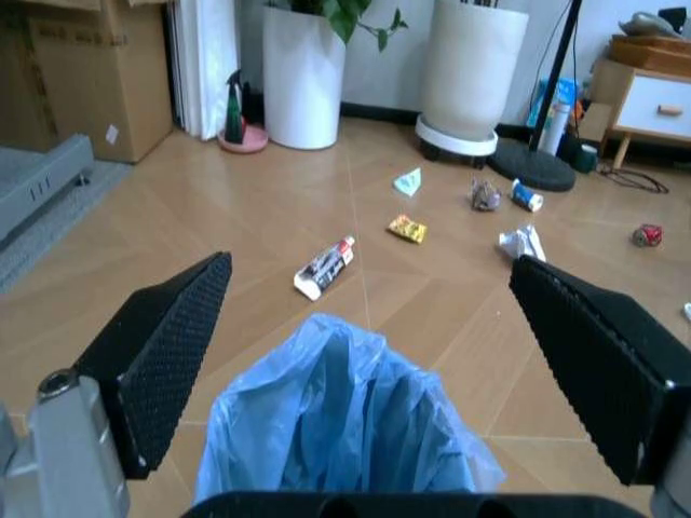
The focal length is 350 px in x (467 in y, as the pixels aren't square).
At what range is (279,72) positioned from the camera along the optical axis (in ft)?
4.72

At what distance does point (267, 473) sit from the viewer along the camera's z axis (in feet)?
1.23

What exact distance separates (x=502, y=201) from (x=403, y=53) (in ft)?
2.90

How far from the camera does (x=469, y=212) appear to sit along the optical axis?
130.5cm

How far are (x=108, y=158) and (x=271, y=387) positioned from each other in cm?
122.6

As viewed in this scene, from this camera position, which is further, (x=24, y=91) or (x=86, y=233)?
(x=24, y=91)

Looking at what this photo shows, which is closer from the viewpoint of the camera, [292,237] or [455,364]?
[455,364]

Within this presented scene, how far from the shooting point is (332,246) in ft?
3.40

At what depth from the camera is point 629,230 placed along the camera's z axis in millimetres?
1362

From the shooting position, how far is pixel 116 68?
1.13 metres

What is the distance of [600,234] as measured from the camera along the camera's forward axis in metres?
1.31

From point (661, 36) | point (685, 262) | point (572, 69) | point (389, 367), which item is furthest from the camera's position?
point (572, 69)

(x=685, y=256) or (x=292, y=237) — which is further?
(x=685, y=256)

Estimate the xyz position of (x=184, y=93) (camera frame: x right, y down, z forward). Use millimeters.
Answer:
(-669, -525, 1456)

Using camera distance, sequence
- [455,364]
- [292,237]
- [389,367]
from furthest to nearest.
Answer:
[292,237]
[455,364]
[389,367]

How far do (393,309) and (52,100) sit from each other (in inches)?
48.98

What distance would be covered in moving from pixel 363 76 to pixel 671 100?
1.55 meters

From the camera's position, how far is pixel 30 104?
1166 millimetres

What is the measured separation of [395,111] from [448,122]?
1.693 ft

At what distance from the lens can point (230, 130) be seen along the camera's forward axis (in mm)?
1428

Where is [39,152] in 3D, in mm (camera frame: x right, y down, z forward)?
(-1087, -288, 1234)

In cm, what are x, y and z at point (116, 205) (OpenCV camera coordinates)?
(-69.5, -12.5, 105.8)

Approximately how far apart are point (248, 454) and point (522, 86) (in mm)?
2172
